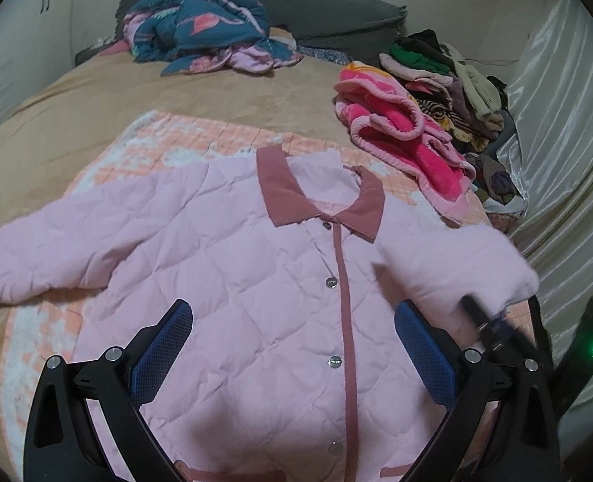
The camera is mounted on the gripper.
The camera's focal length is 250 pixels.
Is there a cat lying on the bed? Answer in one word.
No
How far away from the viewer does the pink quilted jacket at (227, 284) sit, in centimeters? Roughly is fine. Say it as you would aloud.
Twenty-seven centimetres.
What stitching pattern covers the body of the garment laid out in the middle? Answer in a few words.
Diamond-shaped quilting
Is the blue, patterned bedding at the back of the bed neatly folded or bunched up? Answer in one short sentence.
It is bunched up in a loose heap.
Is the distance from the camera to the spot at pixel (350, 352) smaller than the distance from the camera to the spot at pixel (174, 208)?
Yes.
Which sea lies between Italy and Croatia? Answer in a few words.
The Adriatic Sea
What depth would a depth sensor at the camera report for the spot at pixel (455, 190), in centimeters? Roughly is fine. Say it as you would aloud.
Forty-nine centimetres.
